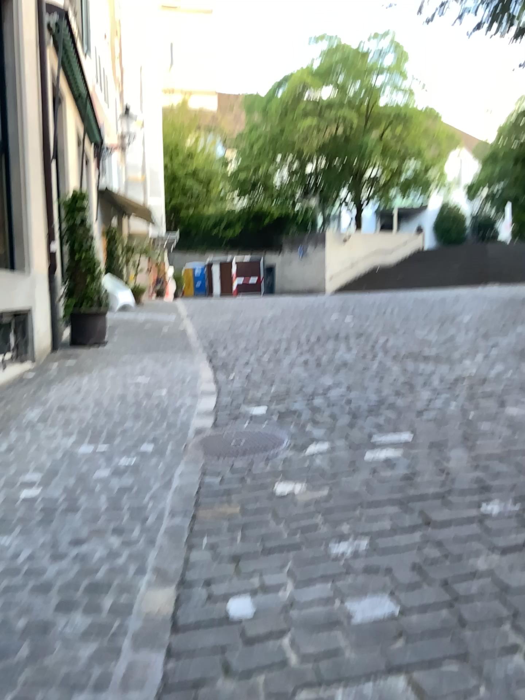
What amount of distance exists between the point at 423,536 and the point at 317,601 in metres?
0.74

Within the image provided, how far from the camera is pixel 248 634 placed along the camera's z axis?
203 cm

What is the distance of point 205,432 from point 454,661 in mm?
2931

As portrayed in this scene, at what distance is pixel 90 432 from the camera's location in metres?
4.36

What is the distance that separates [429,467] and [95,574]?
207cm

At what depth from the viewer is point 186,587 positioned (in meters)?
2.33

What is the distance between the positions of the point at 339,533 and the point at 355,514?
0.76ft

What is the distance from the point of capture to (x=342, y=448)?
13.2 feet

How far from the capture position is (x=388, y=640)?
1.98 metres

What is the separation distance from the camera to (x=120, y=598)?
88.3 inches

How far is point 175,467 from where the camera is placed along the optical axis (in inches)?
147

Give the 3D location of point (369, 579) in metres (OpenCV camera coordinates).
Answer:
(0.44, 0.96, 2.34)

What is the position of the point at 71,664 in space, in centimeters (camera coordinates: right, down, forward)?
(-62, 104, 188)

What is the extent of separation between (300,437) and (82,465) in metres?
1.58

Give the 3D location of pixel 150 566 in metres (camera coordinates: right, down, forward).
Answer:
(-0.48, 0.96, 2.50)

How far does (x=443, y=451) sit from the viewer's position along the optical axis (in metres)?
3.82

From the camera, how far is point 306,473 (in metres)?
3.58
